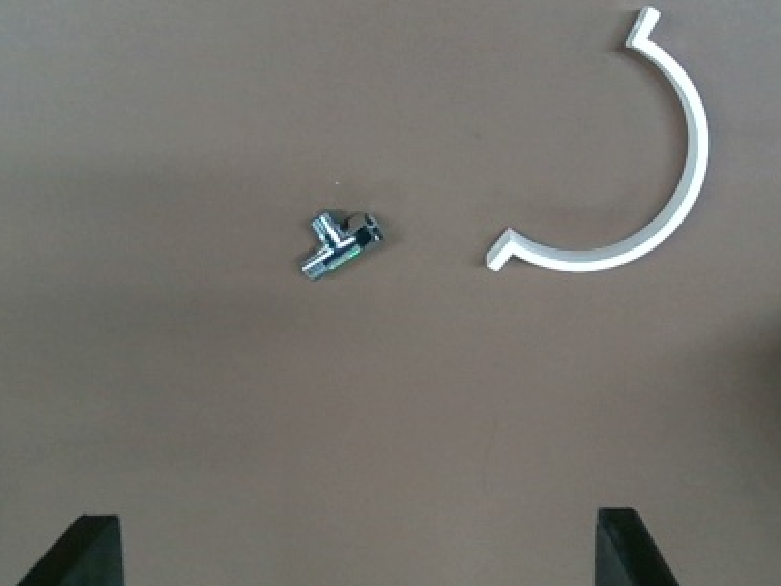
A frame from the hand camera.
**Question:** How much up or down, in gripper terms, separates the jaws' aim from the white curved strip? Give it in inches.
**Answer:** Up by 0.6 inches

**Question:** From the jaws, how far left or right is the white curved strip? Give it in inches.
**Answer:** Right by 2.9 inches

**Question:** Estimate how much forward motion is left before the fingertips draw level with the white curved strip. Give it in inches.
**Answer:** 14.5 inches

